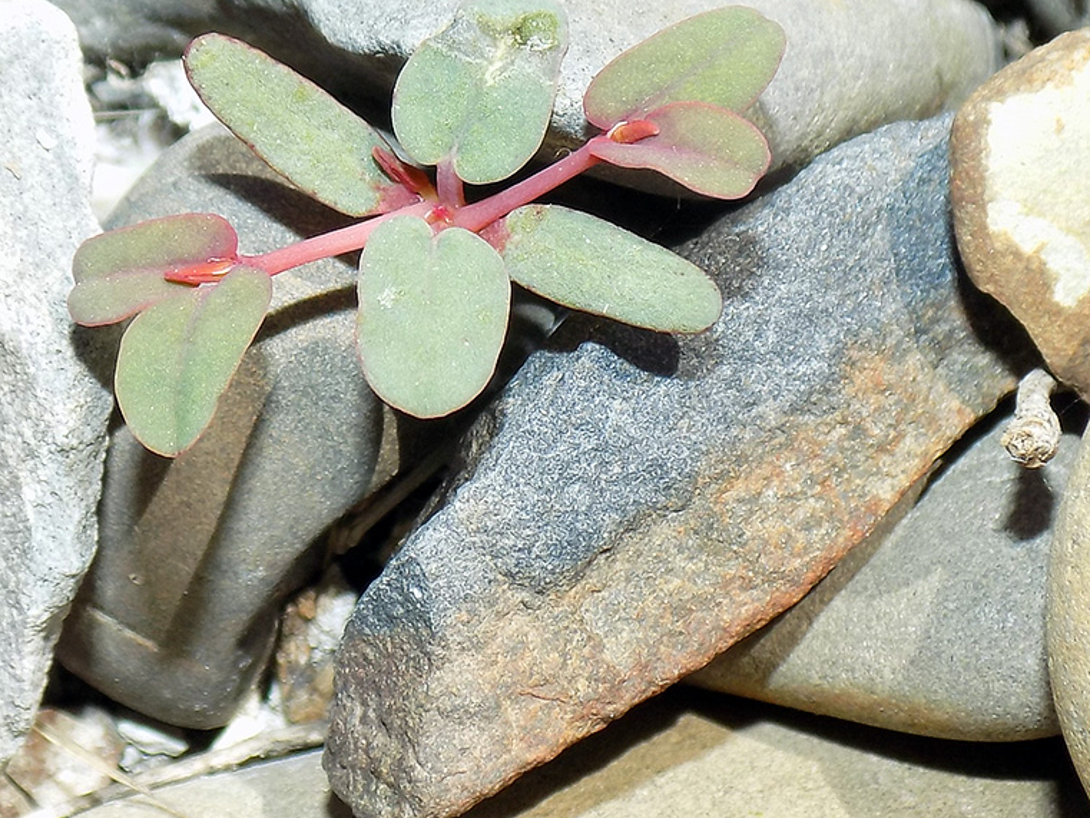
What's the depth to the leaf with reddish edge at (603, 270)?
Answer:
About 0.101 m
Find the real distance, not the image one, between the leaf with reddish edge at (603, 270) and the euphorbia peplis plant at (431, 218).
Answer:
About 0.009 m
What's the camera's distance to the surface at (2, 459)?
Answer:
About 0.106 m
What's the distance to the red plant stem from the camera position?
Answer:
About 0.104 m
